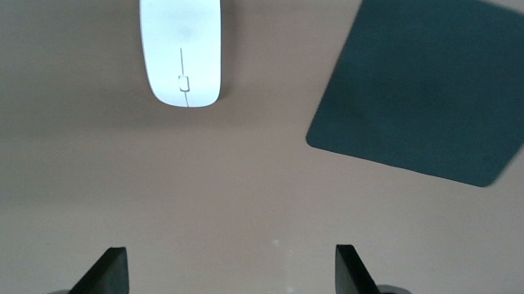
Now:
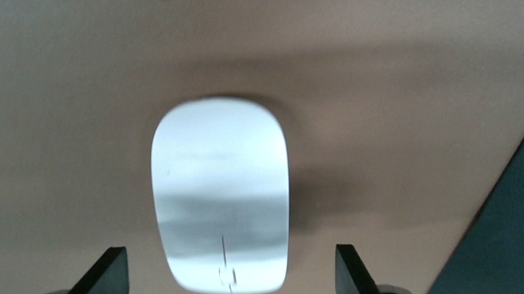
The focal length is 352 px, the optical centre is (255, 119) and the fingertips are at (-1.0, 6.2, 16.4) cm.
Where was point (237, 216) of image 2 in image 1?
[190, 35]
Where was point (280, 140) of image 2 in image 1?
out of view
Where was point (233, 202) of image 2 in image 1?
[188, 24]
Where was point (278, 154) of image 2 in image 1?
out of view
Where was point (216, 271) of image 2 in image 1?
[177, 77]
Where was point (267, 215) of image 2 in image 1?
[207, 36]
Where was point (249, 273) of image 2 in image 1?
[197, 83]
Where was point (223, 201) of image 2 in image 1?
[182, 23]
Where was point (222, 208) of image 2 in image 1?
[181, 28]
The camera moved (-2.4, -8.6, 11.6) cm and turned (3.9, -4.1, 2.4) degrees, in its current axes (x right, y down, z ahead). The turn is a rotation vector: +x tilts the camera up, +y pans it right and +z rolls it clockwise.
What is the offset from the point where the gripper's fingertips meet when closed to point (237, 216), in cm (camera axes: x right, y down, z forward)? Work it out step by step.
Match in image 1: (190, 35)
Lens distortion: small
With the camera's turn undone = (190, 35) rotated by (-3.9, 4.1, -2.4) degrees = (214, 63)
Shift in y = 63 - 216 = -153 px
Pixels from centre = 63 - 119 = -56 px
Depth = (focal length * move down - pixels from centre * move ahead) / shift = (352 * (-8.6) - (-56) * 11.6) / (-153) = (-3027.2 - (-649.6)) / (-153) = -2377.6 / (-153) = 15.5 cm
Right of the camera = (x - centre x) * depth / focal length = (237 - 255) * 15.5 / 352 = -0.8 cm
Down from the camera = (y - centre y) * depth / focal length = (216 - 119) * 15.5 / 352 = 4.3 cm
Offset = (right, down, depth) - fingertips = (-0.8, 4.3, 15.5) - (-1.0, 6.2, 16.4) = (0.2, -1.9, -0.9) cm
Between the fingers? no
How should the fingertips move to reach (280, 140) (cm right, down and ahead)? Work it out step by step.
Match in image 1: out of view, so can't triangulate
Estimated depth ~ 14.7 cm
Right of the camera = (x - centre x) * depth / focal length = (280 - 255) * 14.7 / 352 = 1.0 cm
Down from the camera = (y - centre y) * depth / focal length = (140 - 119) * 14.7 / 352 = 0.9 cm
Offset = (right, down, depth) - fingertips = (1.0, 0.9, 14.7) - (-1.0, 6.2, 16.4) = (2.0, -5.3, -1.7) cm
Between the fingers? no
